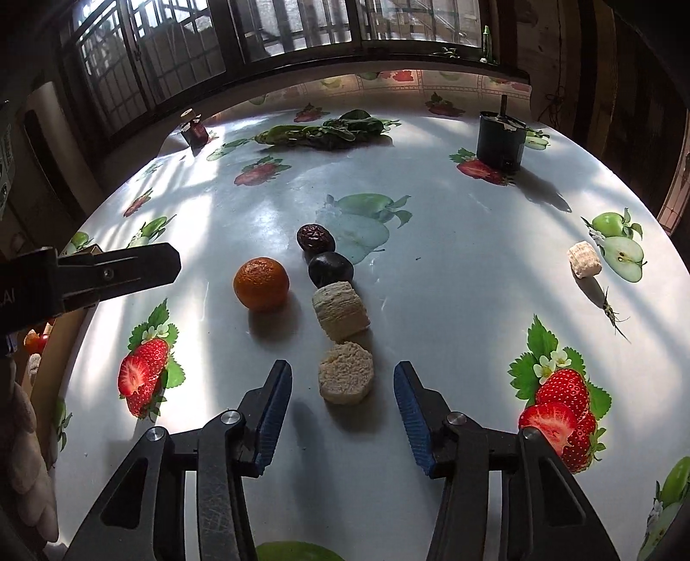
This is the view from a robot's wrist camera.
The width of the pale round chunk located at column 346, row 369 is 2.5 centimeters.
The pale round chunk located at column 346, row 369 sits 11.5 centimeters from the camera.
